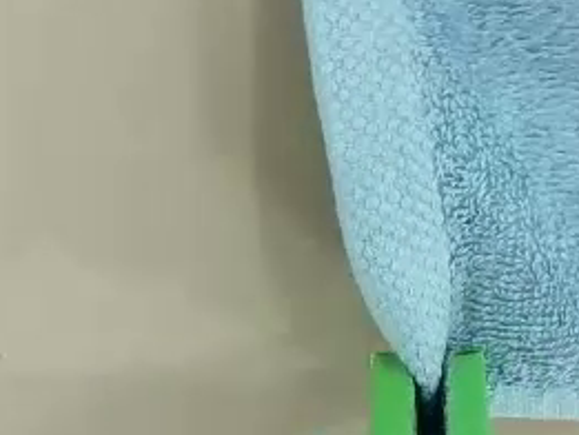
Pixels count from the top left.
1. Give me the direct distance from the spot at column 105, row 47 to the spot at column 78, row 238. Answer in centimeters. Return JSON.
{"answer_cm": 4}
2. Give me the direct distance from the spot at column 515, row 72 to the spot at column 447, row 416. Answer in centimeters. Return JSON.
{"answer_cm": 6}
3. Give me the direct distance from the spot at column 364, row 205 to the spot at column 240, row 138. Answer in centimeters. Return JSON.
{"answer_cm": 3}
